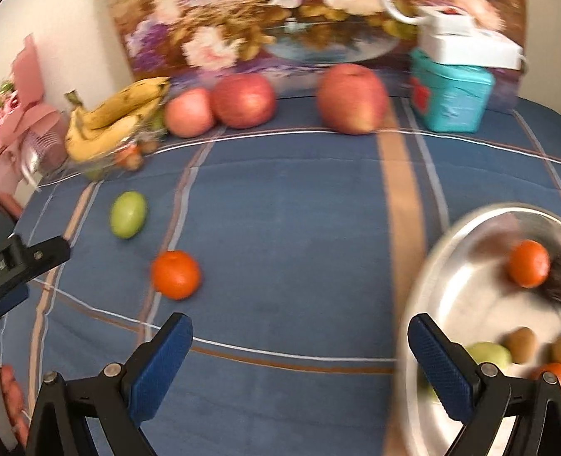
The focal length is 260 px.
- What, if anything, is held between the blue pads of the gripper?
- Nothing; the gripper is empty.
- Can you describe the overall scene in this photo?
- A table with a dark blue striped cloth holds various fruits, including a bunch of bananas and several reddish fruits near the back. A shiny round bowl with more items in it sits on the right, and a floral picture is visible behind the table. Black gripper parts with blue pads reach in from the bottom of the view.
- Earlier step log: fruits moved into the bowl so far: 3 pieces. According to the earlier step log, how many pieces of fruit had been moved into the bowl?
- The log says 3 pieces had been moved into the bowl.
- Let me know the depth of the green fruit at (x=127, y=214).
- About 22.7 cm from the camera.
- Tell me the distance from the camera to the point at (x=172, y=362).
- The point at (x=172, y=362) sits about 8.1 cm away.
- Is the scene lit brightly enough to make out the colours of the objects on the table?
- Yes, the lighting is bright enough to see the colours clearly.
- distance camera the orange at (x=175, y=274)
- Depth: 17.4 cm.
